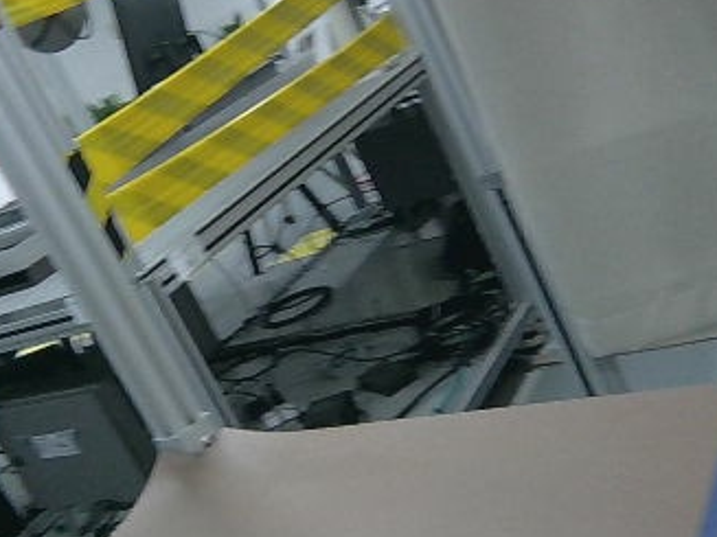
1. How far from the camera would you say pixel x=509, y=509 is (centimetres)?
55.0 cm
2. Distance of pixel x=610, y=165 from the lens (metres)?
0.722 m
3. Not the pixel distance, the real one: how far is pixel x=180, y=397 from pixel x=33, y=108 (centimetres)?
25.2 cm
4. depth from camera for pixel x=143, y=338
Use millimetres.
778 mm
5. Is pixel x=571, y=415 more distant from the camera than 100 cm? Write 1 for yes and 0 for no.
0
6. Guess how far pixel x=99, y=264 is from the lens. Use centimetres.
76.3 cm
